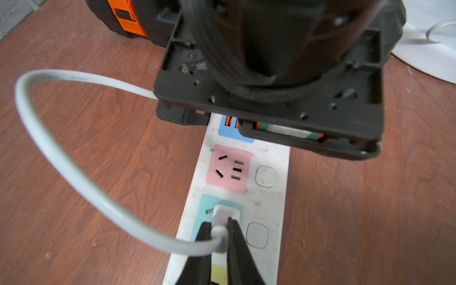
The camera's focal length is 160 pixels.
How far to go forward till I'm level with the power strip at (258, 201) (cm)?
3.3 cm
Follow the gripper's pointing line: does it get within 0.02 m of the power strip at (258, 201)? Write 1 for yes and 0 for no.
0
